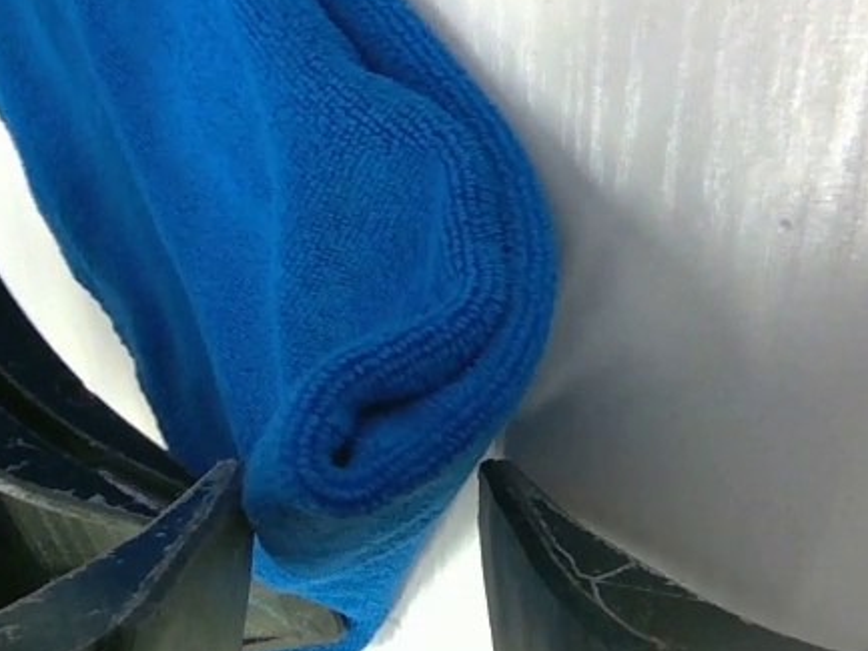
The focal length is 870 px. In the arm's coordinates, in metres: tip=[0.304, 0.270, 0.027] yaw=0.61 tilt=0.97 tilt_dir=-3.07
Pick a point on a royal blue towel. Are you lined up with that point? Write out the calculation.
Royal blue towel: pixel (285, 179)
Where the gripper would land, going straight down: (452, 437)
Offset right in the picture ≈ -0.019 m
Offset up in the picture ≈ 0.048 m
Picture right, in the arm's axes = (cos(yaw), sin(yaw)) = (cos(0.61), sin(0.61)) = (0.820, 0.573)
Picture up, in the arm's axes = (-sin(yaw), cos(yaw)) = (-0.573, 0.820)
Move = offset right × picture right + offset up × picture up = -0.019 × (0.820, 0.573) + 0.048 × (-0.573, 0.820) = (-0.043, 0.028) m
Target = tip + move = (0.304, 0.270) + (-0.043, 0.028) = (0.261, 0.298) m
Distance to move = √((-0.043)² + 0.028²) = 0.051 m
Lined up (within 0.02 m)? 0.051 ≥ 0.02, so no
